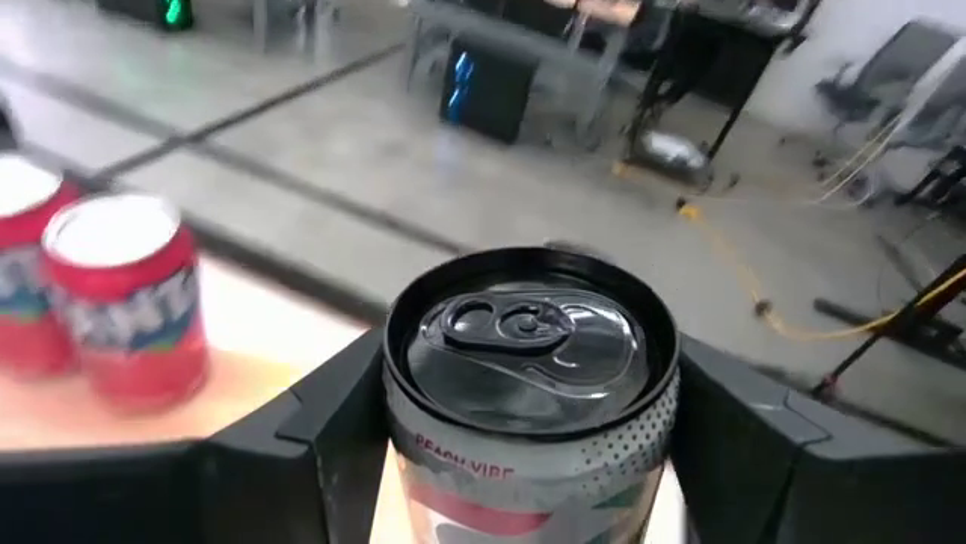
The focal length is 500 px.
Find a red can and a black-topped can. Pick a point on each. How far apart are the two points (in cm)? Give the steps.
Red can: at (118, 242), depth ≈ 24.6 cm
Black-topped can: at (532, 342), depth ≈ 8.9 cm
Offset in the image plane ≈ 19.4 cm
Depth offset = 24.6 - 8.9 = 15.7 cm
Total distance = √(offset in the image plane² + depth offset²) = √(19.4² + 15.7²) = 25.0 cm
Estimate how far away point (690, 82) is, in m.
3.093
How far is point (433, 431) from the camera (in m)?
0.079
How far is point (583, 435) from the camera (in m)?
0.076
